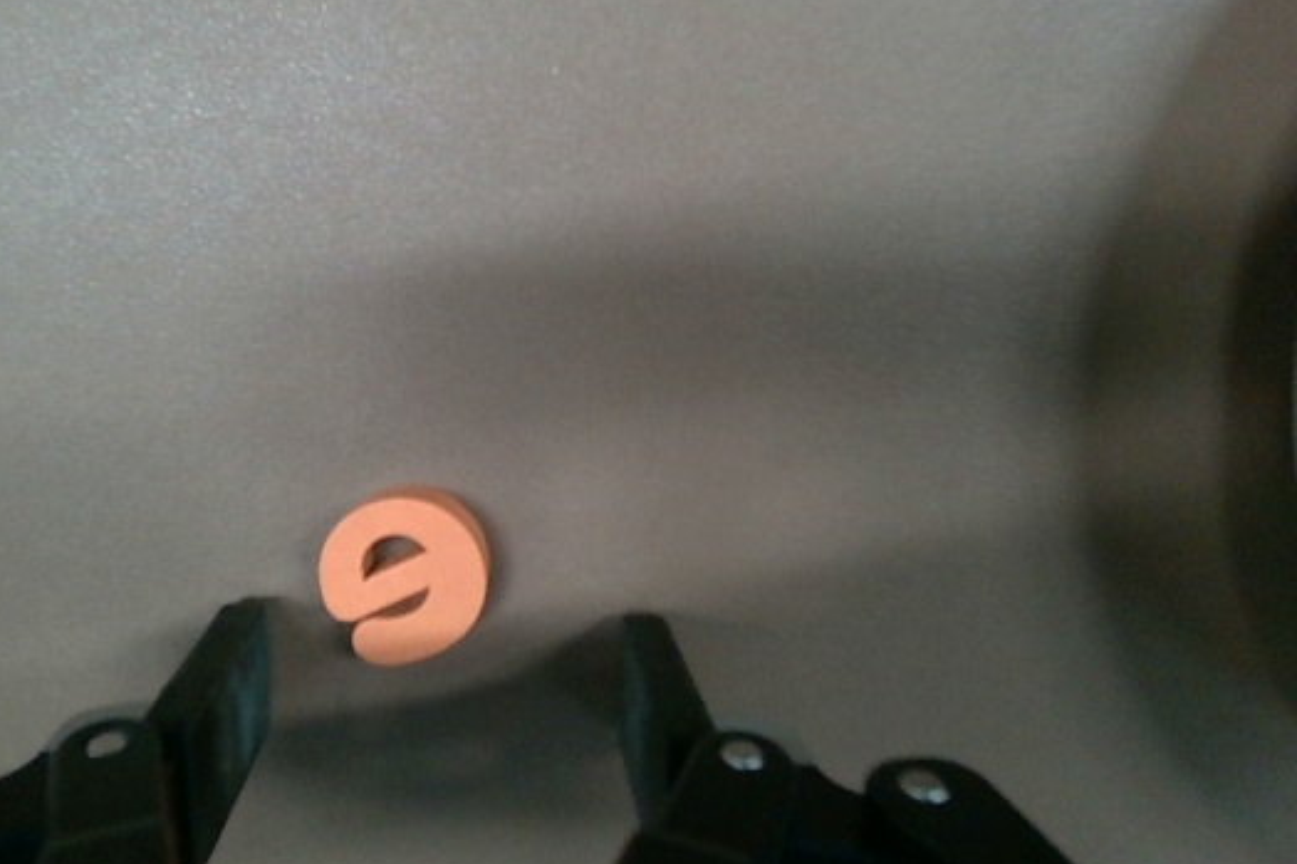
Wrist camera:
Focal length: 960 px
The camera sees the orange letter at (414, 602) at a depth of 5.8 inches.
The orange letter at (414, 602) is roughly 1.0 inches across.
